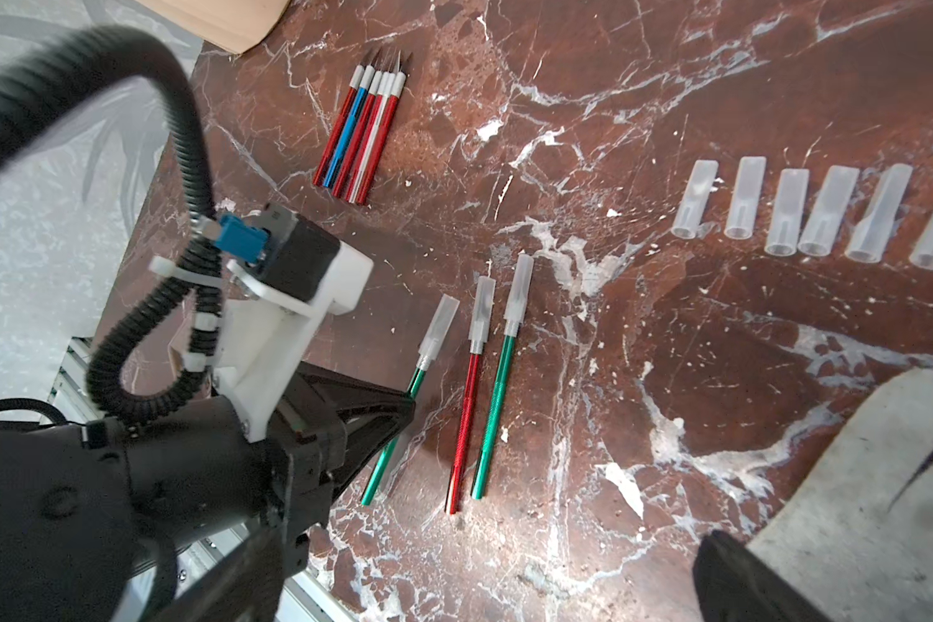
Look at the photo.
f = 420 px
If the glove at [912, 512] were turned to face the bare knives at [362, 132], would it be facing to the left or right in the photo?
left
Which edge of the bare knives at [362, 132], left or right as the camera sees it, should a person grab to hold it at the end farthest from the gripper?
left
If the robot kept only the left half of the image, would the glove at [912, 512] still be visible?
no
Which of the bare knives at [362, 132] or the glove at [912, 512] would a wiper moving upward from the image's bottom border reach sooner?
the glove
